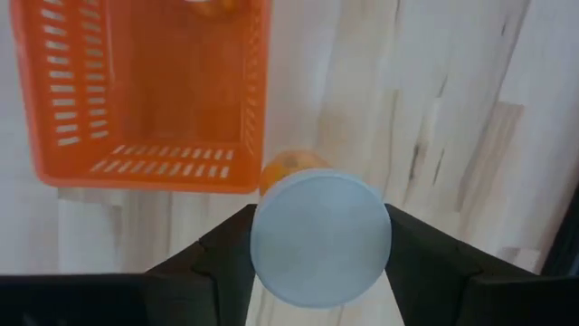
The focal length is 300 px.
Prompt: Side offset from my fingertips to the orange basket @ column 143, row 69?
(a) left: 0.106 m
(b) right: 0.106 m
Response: a

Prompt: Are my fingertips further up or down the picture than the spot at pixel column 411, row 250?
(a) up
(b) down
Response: a

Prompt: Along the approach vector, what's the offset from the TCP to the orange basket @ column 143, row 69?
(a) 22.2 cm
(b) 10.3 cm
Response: b

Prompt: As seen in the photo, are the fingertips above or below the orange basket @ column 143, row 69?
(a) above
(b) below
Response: b

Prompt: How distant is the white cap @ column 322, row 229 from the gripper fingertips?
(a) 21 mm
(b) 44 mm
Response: a

